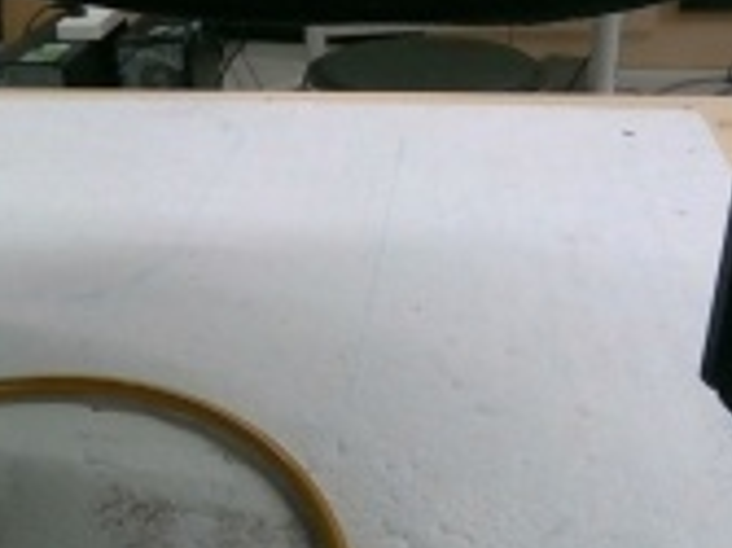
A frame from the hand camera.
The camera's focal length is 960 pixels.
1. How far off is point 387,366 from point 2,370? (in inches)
Somewhere around 4.4 in.
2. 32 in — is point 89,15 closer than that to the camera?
no
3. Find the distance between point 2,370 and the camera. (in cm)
I'd say 26.9 cm.
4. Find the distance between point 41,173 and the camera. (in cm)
Depth: 40.0 cm.
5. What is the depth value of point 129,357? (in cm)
The camera is 27.7 cm from point 129,357.
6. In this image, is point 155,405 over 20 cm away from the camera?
yes
